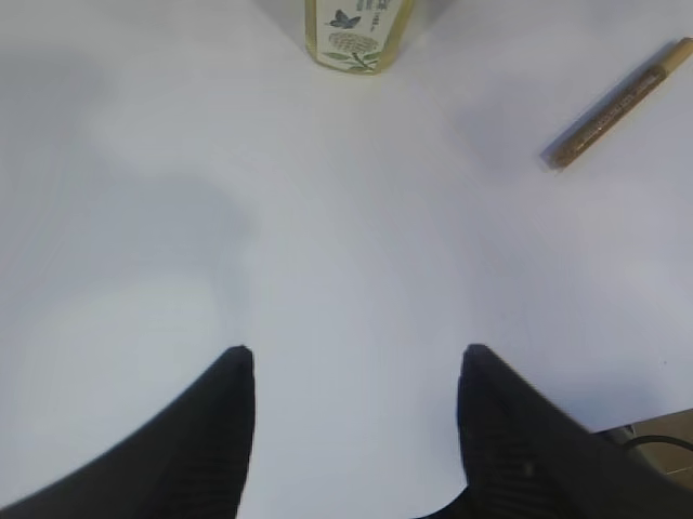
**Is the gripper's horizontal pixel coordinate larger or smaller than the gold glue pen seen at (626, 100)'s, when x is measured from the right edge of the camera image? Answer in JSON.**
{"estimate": "larger"}

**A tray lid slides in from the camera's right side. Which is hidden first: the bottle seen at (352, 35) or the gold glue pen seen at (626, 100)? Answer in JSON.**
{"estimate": "the gold glue pen"}

